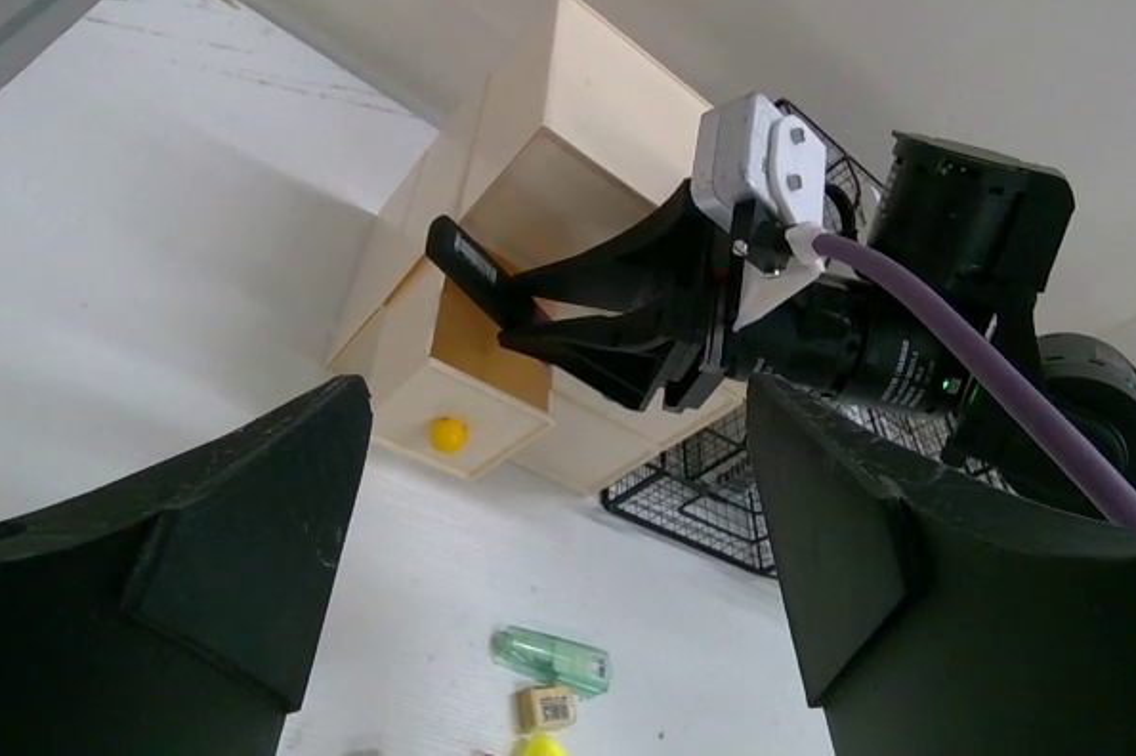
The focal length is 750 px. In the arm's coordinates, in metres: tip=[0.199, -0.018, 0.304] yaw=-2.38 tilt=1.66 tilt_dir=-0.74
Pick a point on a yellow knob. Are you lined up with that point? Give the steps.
Yellow knob: at (447, 432)
Spot straight below the gripper: (122, 743)
Gap right in the picture: about 0.068 m
Gap up in the picture: about 0.124 m
Picture right, in the arm's axes = (cos(yaw), sin(yaw)) = (cos(-2.38), sin(-2.38)) = (-0.724, -0.690)
Picture up, in the arm's axes = (-sin(yaw), cos(yaw)) = (0.690, -0.724)
Move = gap right * picture right + gap up * picture up = 0.068 * (-0.724, -0.690) + 0.124 * (0.690, -0.724) = (0.036, -0.137) m
Target = tip + move = (0.199, -0.018) + (0.036, -0.137) = (0.235, -0.155) m
Distance to move = sqrt(0.036^2 + (-0.137)^2) = 0.142 m
Lined up (within 0.02 m)? 0.142 >= 0.02, so no
